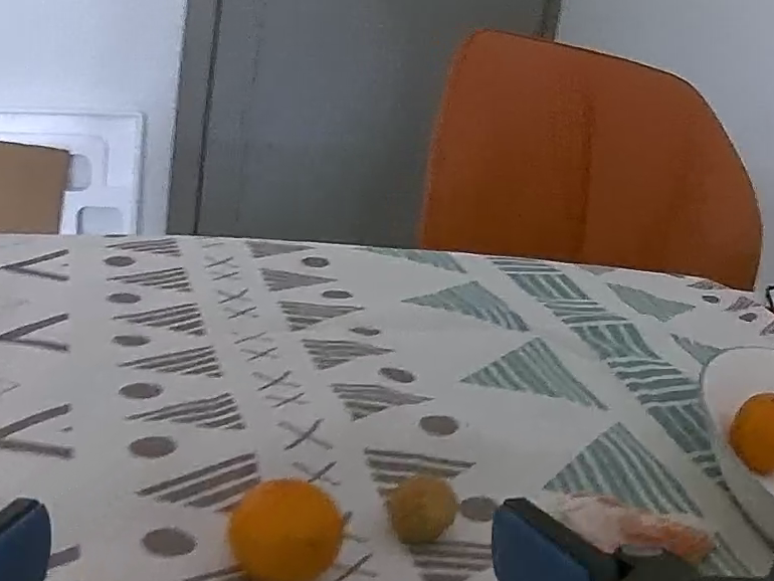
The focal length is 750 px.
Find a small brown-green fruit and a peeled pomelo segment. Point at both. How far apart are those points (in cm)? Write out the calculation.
Small brown-green fruit: pixel (422, 508), depth ≈ 26.4 cm
Peeled pomelo segment: pixel (635, 526), depth ≈ 26.3 cm
Difference in the image plane ≈ 8.8 cm
Depth difference = 26.4 − 26.3 = 0.1 cm
Straight-line distance = √(difference in the image plane² + depth difference²) = √(8.8² + 0.1²) = 8.8 cm
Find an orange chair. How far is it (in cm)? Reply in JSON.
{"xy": [588, 162], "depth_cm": 81.0}
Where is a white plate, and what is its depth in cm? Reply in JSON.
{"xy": [731, 378], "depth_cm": 35.2}
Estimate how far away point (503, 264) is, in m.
0.532
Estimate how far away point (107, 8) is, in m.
1.480
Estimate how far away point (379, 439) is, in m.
0.314
